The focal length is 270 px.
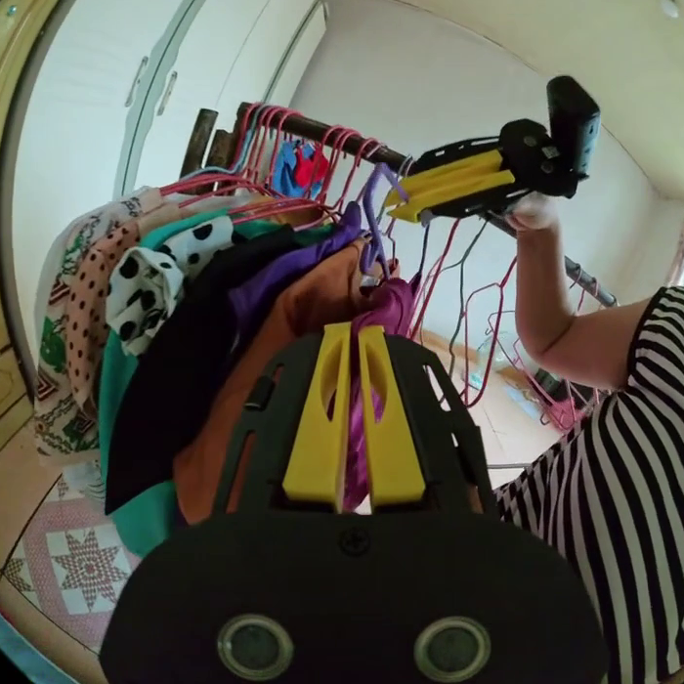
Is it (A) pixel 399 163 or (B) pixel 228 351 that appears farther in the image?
(A) pixel 399 163

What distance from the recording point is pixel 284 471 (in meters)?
0.068

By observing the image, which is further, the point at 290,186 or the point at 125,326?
the point at 290,186

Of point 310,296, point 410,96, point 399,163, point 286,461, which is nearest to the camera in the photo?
point 286,461

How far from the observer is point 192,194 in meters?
0.326

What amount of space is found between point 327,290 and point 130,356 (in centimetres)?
22.1

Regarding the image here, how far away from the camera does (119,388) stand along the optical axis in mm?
243

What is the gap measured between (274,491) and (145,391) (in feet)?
0.765

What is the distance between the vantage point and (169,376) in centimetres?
23.3

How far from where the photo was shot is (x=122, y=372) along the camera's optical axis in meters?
0.239

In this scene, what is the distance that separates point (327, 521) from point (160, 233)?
11.08 inches

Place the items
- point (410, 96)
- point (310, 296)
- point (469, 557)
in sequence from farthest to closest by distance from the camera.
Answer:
point (410, 96) → point (310, 296) → point (469, 557)

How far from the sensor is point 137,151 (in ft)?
2.514

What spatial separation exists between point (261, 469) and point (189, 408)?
0.803ft

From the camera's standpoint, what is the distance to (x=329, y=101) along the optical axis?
1.751 m

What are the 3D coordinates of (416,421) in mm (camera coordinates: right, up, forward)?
(22, -24, 78)

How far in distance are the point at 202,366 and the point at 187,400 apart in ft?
0.140

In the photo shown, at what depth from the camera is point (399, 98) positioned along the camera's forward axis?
5.465 ft

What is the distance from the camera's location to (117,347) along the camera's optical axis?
227mm

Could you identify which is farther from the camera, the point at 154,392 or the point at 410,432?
the point at 154,392

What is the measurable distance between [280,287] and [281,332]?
0.045 metres

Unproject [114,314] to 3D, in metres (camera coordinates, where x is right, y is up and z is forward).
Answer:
(-0.213, 0.024, 0.205)

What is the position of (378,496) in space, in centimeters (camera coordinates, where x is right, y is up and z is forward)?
(0.9, -3.9, 6.2)
